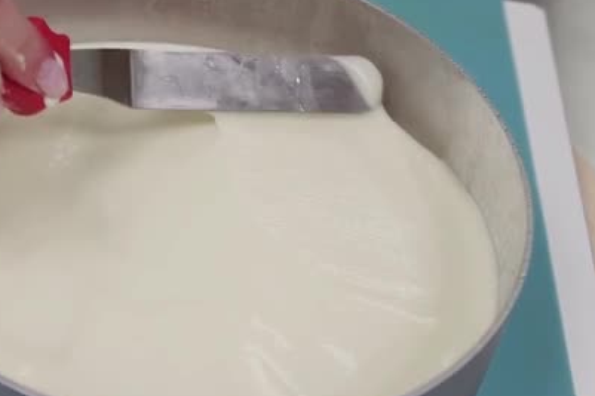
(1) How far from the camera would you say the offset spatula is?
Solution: Close to 0.587 meters.
